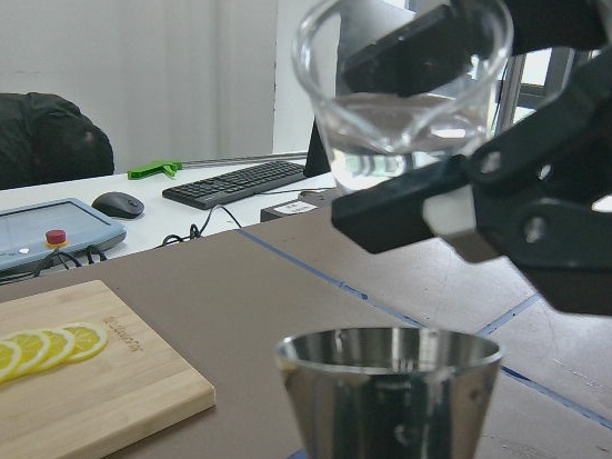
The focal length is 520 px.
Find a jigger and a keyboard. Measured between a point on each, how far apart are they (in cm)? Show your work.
Jigger: at (391, 400), depth ~ 10.9 cm
Keyboard: at (236, 185), depth ~ 127.1 cm
Offset in the image plane ~ 33.7 cm
Depth offset = 127.1 - 10.9 = 116.2 cm
Straight-line distance = sqrt(offset in the image plane**2 + depth offset**2) = sqrt(33.7**2 + 116.2**2) = 121.0 cm
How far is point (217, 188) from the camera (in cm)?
123.3
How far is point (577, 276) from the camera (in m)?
0.111
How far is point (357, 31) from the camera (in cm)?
16.5
